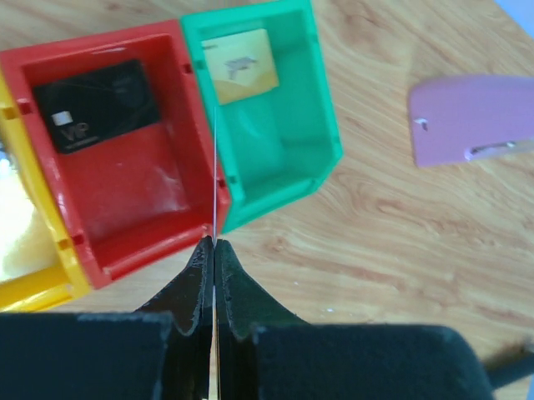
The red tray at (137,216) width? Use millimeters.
I'd put it at 119 mm.
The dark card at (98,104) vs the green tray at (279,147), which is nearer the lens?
the dark card
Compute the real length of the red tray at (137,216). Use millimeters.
I'd guess 174 mm.
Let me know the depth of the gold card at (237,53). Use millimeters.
About 324 mm.
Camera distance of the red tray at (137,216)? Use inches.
The depth is 13.1 in.
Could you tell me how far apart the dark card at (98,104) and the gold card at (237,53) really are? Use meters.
It comes to 0.132 m.
